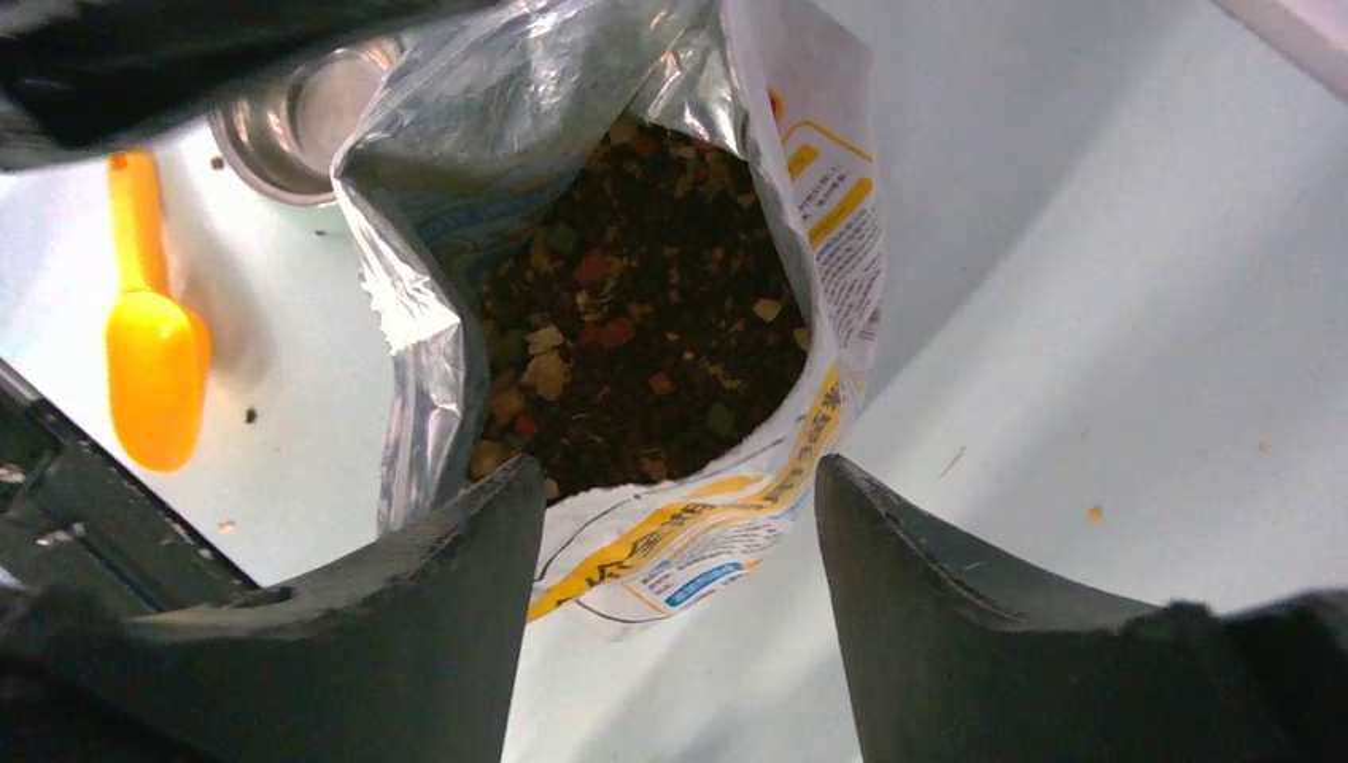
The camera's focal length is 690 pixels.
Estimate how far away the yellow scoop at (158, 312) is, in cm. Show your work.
Physical size ≈ 20.8 cm
Endpoints: (158, 180), (158, 469)
Size in the image = 469 − 180 = 289 px
Depth = focal length × physical size ÷ size in the image = 690 × 20.8 ÷ 289 = 49.7 cm
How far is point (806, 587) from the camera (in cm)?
45.8
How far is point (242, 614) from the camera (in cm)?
6.7
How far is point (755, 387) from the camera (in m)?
0.32
